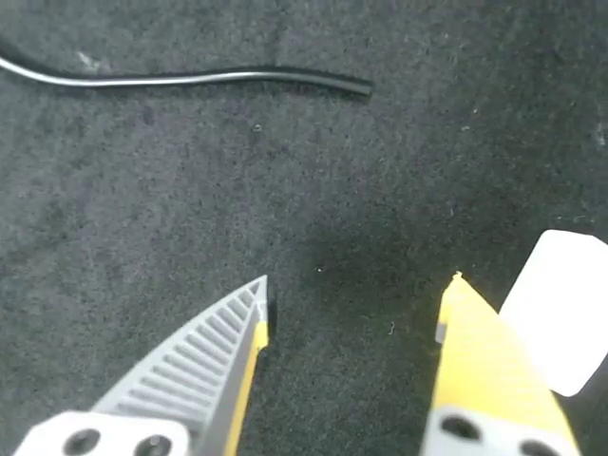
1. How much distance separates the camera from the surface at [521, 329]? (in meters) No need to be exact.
0.14
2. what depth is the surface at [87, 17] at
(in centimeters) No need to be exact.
13
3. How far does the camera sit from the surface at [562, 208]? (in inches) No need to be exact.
6
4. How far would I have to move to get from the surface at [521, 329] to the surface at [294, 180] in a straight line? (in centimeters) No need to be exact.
9
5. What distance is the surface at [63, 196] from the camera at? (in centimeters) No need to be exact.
14
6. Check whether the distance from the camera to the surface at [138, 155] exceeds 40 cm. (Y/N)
N.
